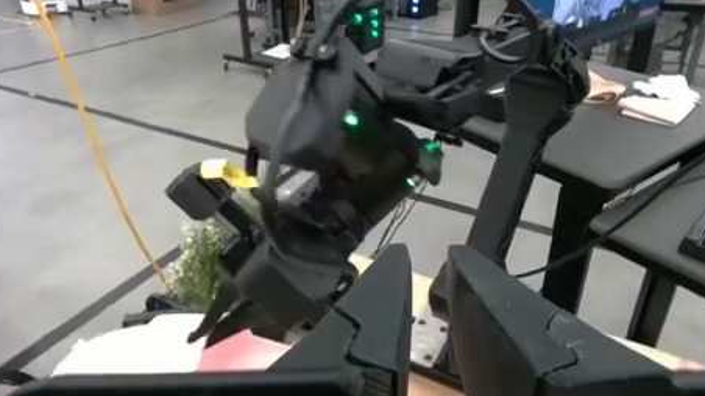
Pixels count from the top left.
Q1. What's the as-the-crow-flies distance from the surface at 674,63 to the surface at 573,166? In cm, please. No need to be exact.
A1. 343 centimeters.

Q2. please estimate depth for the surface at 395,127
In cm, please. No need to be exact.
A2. 32 centimeters.

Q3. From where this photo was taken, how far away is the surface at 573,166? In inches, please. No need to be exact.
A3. 32 inches.

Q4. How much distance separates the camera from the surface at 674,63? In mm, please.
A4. 3469 millimeters.

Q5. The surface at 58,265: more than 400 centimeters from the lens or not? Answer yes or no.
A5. No.

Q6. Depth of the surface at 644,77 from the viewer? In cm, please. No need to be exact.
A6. 117 centimeters.

